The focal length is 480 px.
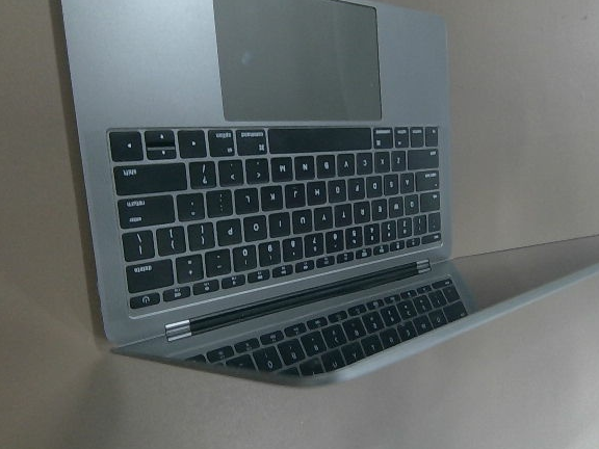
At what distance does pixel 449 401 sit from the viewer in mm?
470

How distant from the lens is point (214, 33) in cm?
29.9

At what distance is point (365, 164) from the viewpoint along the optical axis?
37.3cm

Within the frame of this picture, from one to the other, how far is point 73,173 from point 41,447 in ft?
0.494

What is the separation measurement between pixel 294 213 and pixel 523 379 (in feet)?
1.256

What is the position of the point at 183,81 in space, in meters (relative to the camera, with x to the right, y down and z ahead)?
(-0.068, -0.084, 0.289)

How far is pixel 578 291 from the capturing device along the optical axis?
0.610m

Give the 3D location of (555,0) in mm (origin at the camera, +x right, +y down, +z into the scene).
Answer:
(285, -249, 533)

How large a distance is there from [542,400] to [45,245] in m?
0.569

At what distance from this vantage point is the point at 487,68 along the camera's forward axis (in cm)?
46.9

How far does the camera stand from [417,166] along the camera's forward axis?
0.408 meters

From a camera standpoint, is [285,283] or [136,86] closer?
[136,86]

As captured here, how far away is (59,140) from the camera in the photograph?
261 millimetres

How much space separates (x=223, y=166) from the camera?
30.6 centimetres

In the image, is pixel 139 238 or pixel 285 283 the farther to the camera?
pixel 285 283

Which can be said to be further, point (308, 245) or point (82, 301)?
point (308, 245)

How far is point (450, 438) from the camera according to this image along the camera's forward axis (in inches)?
18.63

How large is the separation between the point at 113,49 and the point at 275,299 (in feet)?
0.599

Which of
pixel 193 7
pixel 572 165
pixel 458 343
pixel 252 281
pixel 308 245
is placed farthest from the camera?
pixel 572 165

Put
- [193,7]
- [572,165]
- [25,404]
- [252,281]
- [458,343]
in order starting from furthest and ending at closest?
[572,165] > [458,343] > [252,281] > [193,7] > [25,404]

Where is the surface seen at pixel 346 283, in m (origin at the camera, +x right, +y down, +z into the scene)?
(0.036, 0.045, 0.371)

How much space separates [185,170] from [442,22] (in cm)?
27.1

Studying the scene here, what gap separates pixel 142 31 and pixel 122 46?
15mm
